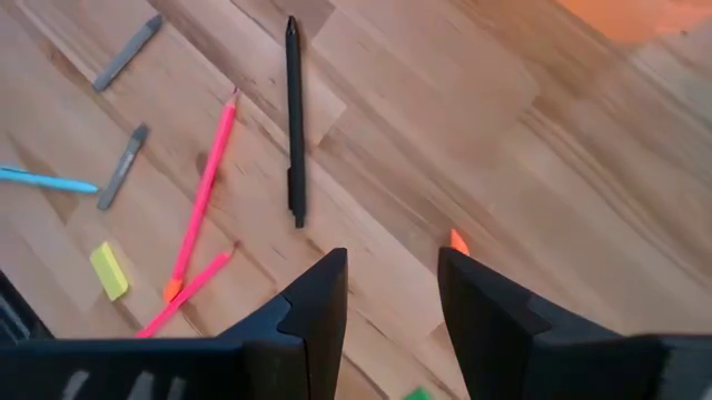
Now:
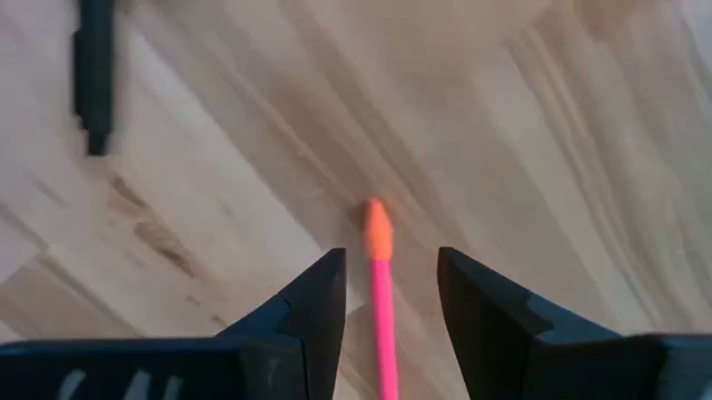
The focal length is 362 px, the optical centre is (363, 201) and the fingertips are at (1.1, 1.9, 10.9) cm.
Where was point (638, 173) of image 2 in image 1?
[651, 181]
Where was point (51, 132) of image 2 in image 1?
[277, 220]
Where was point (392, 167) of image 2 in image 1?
[460, 207]
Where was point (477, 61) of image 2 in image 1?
[501, 132]
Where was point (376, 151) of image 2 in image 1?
[449, 199]
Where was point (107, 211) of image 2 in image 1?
[305, 259]
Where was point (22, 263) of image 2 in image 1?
[265, 294]
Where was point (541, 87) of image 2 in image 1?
[552, 140]
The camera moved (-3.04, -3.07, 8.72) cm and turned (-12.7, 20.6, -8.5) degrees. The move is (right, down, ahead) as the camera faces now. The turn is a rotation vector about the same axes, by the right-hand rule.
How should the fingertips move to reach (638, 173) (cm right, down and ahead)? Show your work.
Match in image 1: (651, 181)
Lens distortion: small
Corrected for the turn = (651, 181) rotated by (12.7, -20.6, 8.5) degrees = (489, 137)
Parallax in x = 489 - 638 = -149 px
Pixels from centre = 489 - 363 = 126 px
Depth = (focal length * move right - pixels from centre * move ahead) / parallax = (362 * (-3.04) - 126 * 8.72) / (-149) = (-1100.48 - 1098.72) / (-149) = -2199.2 / (-149) = 14.8 cm
Right of the camera: about 11.4 cm
Down from the camera: about -1.1 cm
From the fingertips = (right, down, depth) - fingertips = (11.4, -1.1, 14.8) - (1.1, 1.9, 10.9) = (10.3, -3.0, 3.9) cm
Between the fingers? no
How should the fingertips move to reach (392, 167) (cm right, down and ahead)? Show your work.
Match in image 1: (460, 207)
Lens distortion: small
Corrected for the turn = (460, 207) rotated by (12.7, -20.6, 8.5) degrees = (332, 131)
Parallax in x = 332 - 392 = -60 px
Pixels from centre = 332 - 363 = -31 px
Depth = (focal length * move right - pixels from centre * move ahead) / parallax = (362 * (-3.04) - (-31) * 8.72) / (-60) = (-1100.48 - (-270.32)) / (-60) = -830.16 / (-60) = 13.8 cm
Right of the camera = (x - centre x) * depth / focal length = (392 - 363) * 13.8 / 362 = 1.1 cm
Down from the camera = (y - centre y) * depth / focal length = (167 - 201) * 13.8 / 362 = -1.3 cm
From the fingertips = (right, down, depth) - fingertips = (1.1, -1.3, 13.8) - (1.1, 1.9, 10.9) = (0.0, -3.2, 2.9) cm
Between the fingers? no
